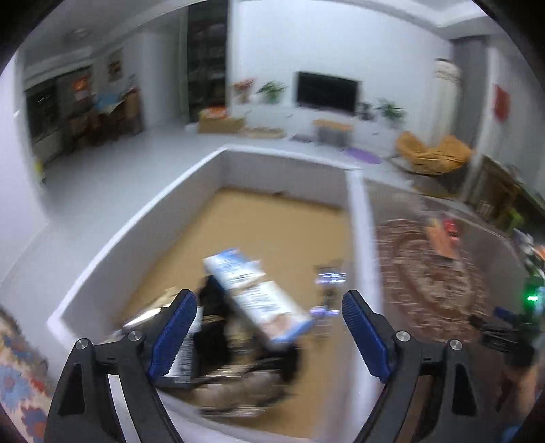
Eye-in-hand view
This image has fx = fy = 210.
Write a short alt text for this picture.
An open white-sided box holding a jumble of items, seen past two dark gripper fingers in a bright living space.
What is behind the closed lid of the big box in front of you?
It has no closed lid; it's open.
From where this photo was taken, how far away is pixel (x=286, y=61)?
about 2174 millimeters
Report the depth value at the white-walled box at pixel (x=218, y=163).
about 450 millimeters
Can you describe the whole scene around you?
My two dark gripper fingers are over an open box with white sides and a brown bottom, which holds a blurry mix of dark, white and blue items. Beyond it is a bright room with pale walls, a dark screen with plants on either side, and a yellow-orange chair on the right. A patterned rug lies to the right of the box, and a table with chairs stands in the far left background.
